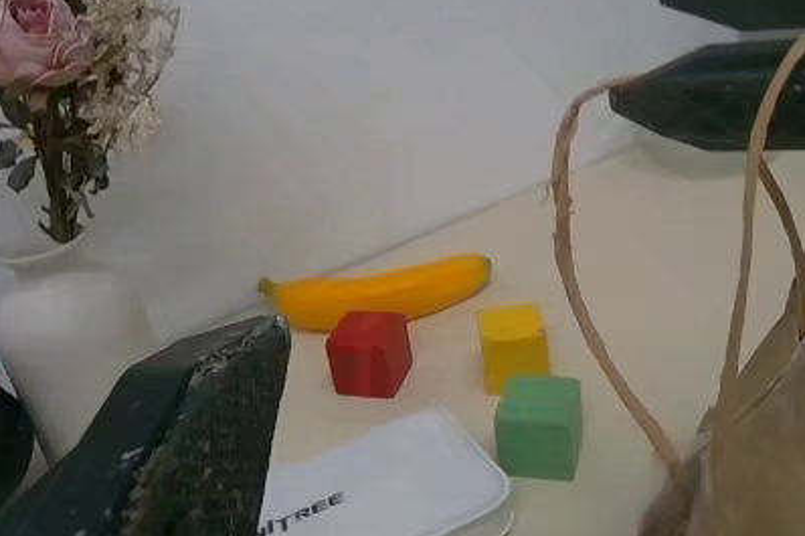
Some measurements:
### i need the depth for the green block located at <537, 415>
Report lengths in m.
About 0.427 meters.

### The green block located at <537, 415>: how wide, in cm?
My estimate is 4.6 centimeters.

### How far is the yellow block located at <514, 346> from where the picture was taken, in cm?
Somewhere near 49.8 centimeters.

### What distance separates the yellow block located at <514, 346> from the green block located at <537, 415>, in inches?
Roughly 3.1 inches in a straight line.

